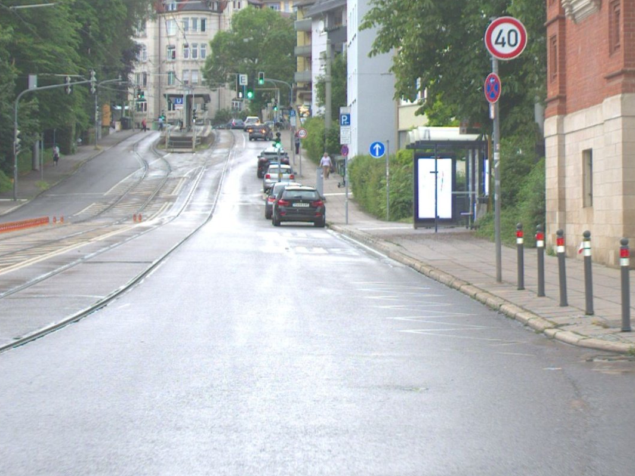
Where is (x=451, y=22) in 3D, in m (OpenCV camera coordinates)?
(3.21, -5.14, 48.92)

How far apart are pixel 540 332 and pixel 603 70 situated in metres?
15.8

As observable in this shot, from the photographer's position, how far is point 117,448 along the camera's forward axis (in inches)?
417

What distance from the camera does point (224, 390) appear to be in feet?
44.1

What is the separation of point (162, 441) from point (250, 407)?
1549mm

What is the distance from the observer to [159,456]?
1029 centimetres

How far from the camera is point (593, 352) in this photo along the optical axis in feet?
58.2

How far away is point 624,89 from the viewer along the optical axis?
3217 cm

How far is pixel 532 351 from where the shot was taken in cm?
1762

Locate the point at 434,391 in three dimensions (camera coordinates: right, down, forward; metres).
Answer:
(0.77, 0.99, 13.40)

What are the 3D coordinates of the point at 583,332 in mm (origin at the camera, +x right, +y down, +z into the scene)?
(2502, 885, 19304)

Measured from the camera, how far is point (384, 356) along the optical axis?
16.3 meters

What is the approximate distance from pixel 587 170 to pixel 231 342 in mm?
20428

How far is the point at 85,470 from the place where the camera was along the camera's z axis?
382 inches

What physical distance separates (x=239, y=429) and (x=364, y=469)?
1486 mm

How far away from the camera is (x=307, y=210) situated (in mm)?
71723

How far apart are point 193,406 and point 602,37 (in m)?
24.2
